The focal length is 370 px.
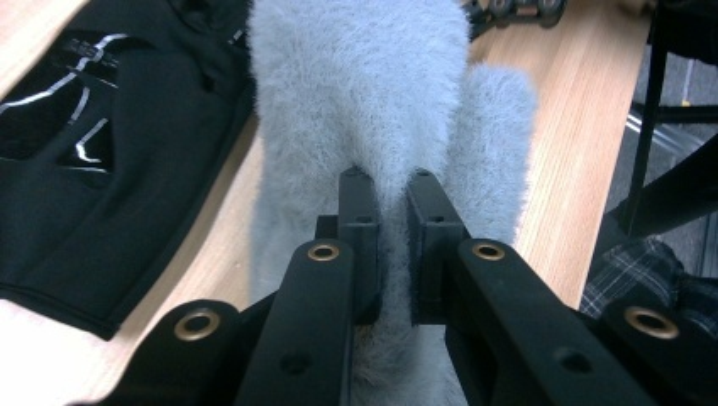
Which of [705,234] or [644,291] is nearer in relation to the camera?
[644,291]

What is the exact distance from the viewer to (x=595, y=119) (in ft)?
0.758

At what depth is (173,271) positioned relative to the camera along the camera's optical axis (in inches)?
6.20

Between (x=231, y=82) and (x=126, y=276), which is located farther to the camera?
(x=231, y=82)

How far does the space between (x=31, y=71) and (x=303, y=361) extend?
7.63 inches

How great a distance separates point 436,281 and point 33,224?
156 mm

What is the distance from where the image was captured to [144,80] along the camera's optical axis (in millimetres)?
164

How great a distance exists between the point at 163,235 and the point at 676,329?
0.158m

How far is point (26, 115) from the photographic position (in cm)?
15.6

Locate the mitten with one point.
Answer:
(364, 92)

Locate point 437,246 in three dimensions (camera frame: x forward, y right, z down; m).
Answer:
(0.081, 0.017, 0.009)

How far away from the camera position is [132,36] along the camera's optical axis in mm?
171

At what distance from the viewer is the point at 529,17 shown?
0.182m

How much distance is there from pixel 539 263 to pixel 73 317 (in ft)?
0.675

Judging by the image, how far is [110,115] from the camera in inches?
6.32

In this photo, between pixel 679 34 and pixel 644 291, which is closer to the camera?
pixel 679 34

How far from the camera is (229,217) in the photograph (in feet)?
0.555

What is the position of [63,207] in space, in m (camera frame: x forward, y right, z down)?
(0.145, -0.118, 0.002)
